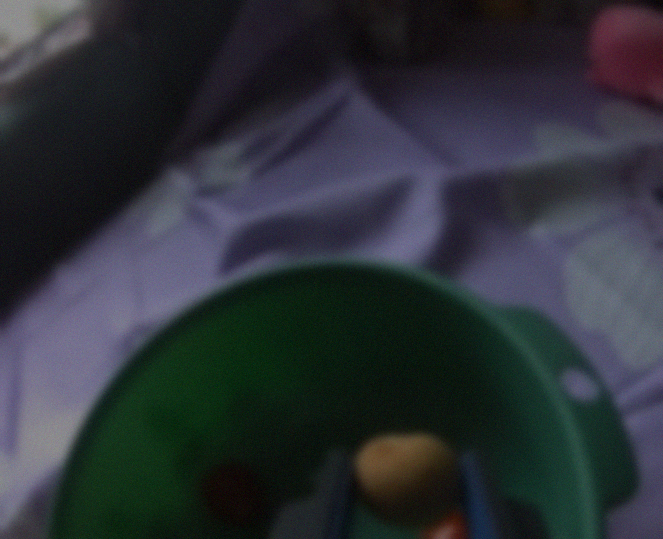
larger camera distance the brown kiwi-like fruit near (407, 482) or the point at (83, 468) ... the point at (83, 468)
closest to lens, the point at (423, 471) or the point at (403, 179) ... the point at (423, 471)
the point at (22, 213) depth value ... 19.4 inches
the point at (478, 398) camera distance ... 6.1 inches
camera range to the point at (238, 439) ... 8.8 inches
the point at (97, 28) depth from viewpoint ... 18.9 inches
